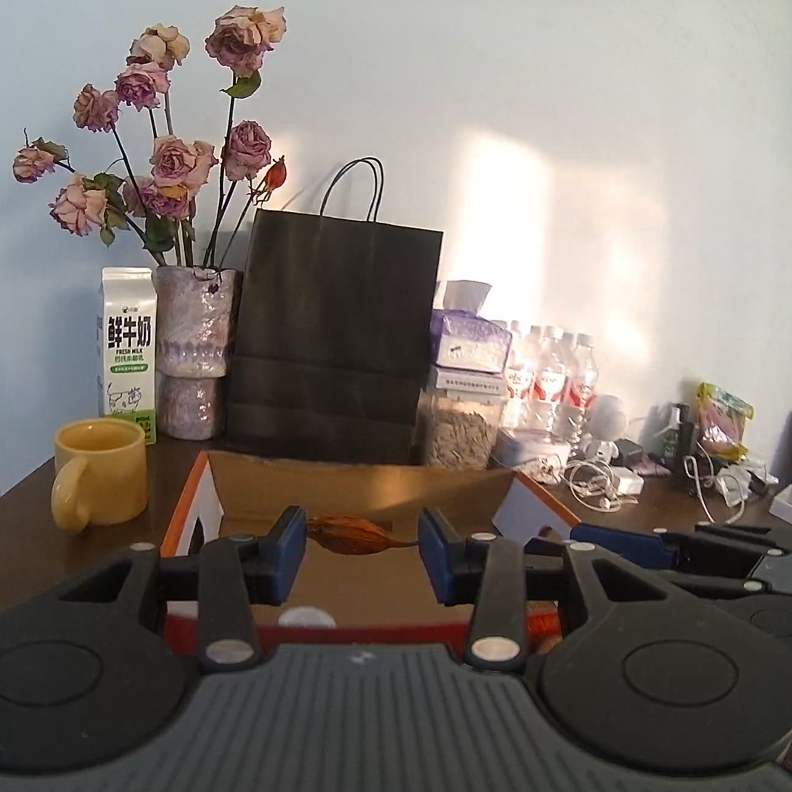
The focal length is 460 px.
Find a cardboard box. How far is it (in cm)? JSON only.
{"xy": [236, 493], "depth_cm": 42.1}
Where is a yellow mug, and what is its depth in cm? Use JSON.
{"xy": [100, 455], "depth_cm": 35.2}
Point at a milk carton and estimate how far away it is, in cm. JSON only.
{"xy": [128, 317], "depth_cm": 50.8}
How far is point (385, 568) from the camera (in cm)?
38.7
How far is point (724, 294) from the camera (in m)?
0.716
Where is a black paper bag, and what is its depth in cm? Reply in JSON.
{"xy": [328, 375], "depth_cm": 60.4}
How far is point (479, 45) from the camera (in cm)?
57.6
